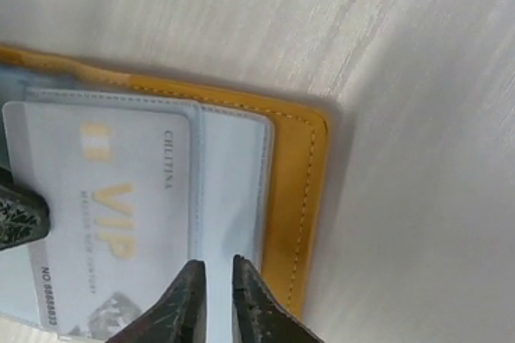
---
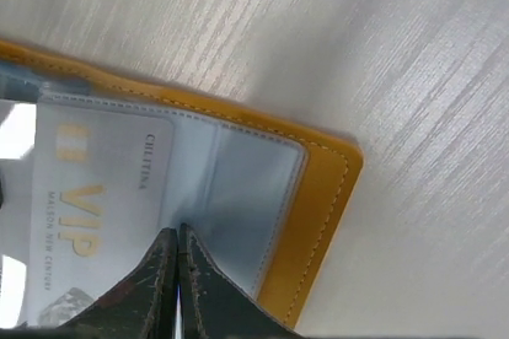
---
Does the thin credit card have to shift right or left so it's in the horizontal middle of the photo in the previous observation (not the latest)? Right.
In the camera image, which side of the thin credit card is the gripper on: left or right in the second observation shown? Right.
